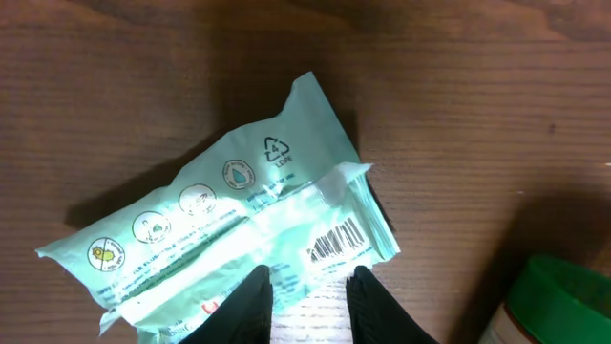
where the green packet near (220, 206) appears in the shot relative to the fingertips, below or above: Above.
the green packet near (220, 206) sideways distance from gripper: Left by 3.2 cm.
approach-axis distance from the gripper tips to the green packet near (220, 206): 2.7 cm.
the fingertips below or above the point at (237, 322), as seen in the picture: Above.
